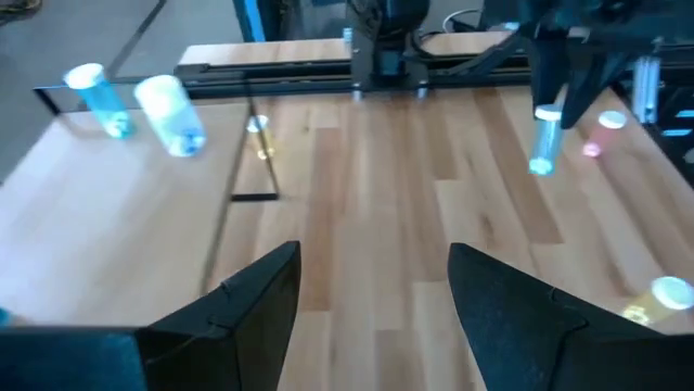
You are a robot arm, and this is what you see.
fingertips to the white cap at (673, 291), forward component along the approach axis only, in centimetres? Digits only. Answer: 15.5
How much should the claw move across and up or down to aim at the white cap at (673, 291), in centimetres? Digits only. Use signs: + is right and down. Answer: [26.5, 12.0]
